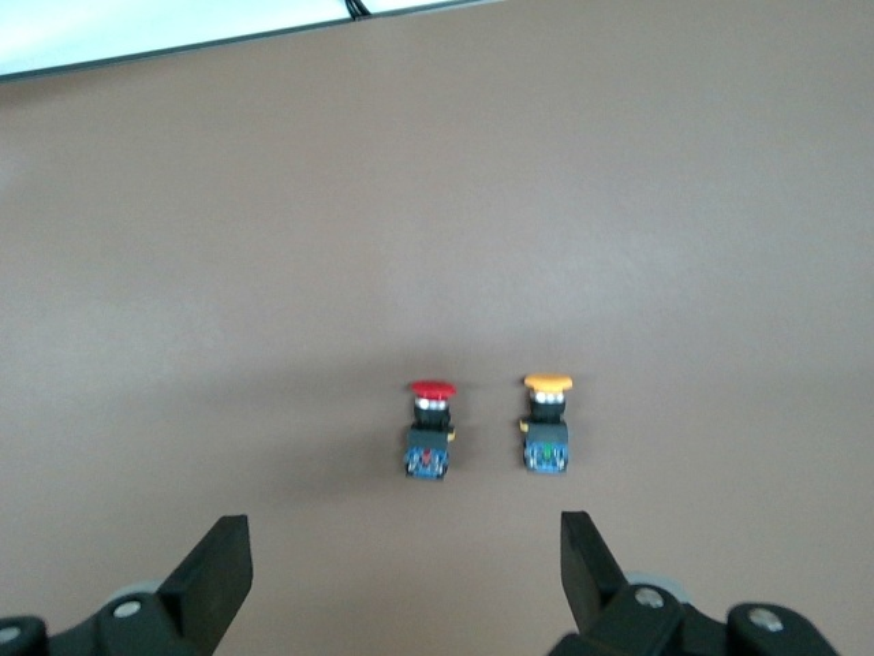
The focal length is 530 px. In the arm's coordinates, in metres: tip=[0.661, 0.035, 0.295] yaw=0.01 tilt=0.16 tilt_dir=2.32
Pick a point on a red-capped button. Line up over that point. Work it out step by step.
Red-capped button: at (434, 390)
Going straight down, the gripper lands at: (461, 398)
Offset right in the picture ~ -0.020 m
Offset up in the picture ~ 0.009 m
Picture right, in the arm's axes = (cos(yaw), sin(yaw)) = (cos(0.01), sin(0.01)) = (1.000, 0.010)
Picture up, in the arm's axes = (-sin(yaw), cos(yaw)) = (-0.010, 1.000)
Move = offset right * picture right + offset up * picture up = -0.020 * (1.000, 0.010) + 0.009 * (-0.010, 1.000) = (-0.020, 0.009) m
New position = tip + move = (0.661, 0.035) + (-0.020, 0.009) = (0.641, 0.044) m
Length of the move = sqrt((-0.020)**2 + 0.009**2) = 0.022 m
Lined up to begin with (within 0.02 m)? 0.022 >= 0.02, so no
